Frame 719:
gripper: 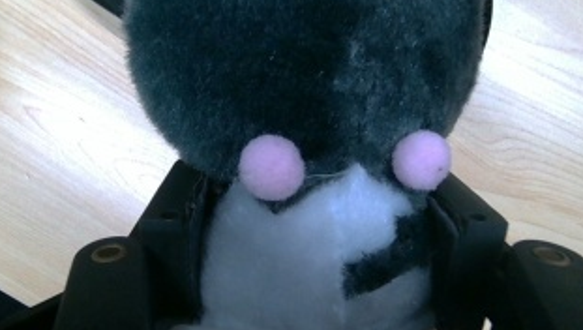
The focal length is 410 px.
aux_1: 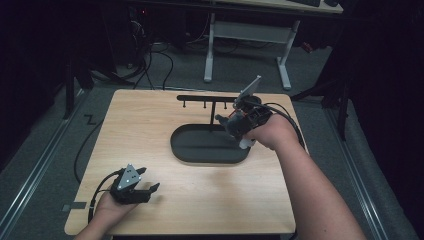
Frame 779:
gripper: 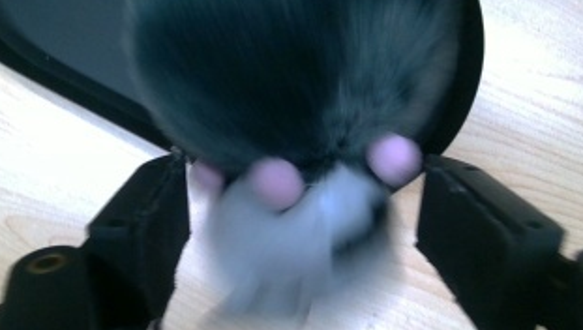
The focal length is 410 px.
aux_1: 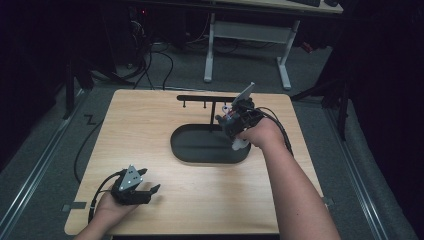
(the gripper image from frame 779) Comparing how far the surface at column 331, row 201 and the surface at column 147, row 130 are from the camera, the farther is the surface at column 147, row 130.
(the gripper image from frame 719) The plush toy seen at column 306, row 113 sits 6.0 cm from the camera.
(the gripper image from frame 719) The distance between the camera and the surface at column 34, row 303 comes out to 30.7 cm.
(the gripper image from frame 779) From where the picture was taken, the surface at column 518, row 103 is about 23.0 cm away.
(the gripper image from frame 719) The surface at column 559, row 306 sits 5.6 cm from the camera.
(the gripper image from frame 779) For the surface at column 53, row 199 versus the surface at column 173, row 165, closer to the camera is the surface at column 173, row 165.
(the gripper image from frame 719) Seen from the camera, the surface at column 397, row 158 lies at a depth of 6.4 cm.
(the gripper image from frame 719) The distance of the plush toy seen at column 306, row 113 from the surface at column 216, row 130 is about 1.4 cm.
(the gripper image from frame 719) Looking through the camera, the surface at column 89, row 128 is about 28.8 cm away.
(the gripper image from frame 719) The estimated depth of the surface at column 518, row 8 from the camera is 27.1 cm.
